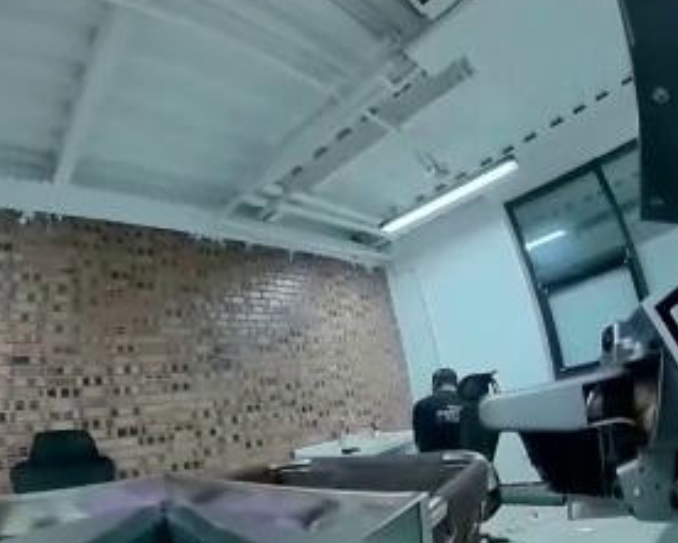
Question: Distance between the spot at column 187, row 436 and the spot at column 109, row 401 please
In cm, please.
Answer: Around 70.7 cm, point to point.

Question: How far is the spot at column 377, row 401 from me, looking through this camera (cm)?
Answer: I'd say 467.9 cm.

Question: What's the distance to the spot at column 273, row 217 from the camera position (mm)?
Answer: 4445 mm, roughly.

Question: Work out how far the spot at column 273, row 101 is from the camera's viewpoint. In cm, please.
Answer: Depth: 317.3 cm.

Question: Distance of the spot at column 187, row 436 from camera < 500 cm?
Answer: Yes

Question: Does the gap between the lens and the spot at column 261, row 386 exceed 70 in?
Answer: Yes

